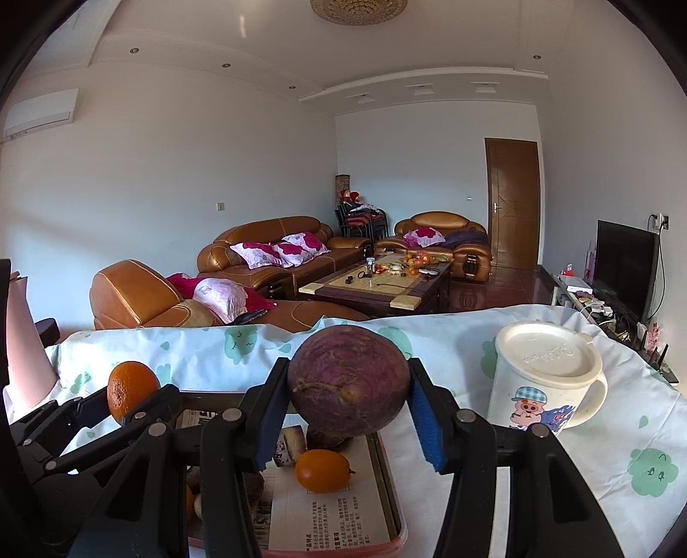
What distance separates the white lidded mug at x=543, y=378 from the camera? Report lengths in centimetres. 13.0 centimetres
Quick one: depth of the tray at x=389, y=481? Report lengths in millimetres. 158 millimetres
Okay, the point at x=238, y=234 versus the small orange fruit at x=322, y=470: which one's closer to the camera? the small orange fruit at x=322, y=470
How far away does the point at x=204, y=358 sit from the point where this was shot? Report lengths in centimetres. 27.0 centimetres
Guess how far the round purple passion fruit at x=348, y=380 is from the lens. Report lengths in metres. 0.087 metres
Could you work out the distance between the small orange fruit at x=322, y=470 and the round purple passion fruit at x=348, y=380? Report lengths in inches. 4.6 inches
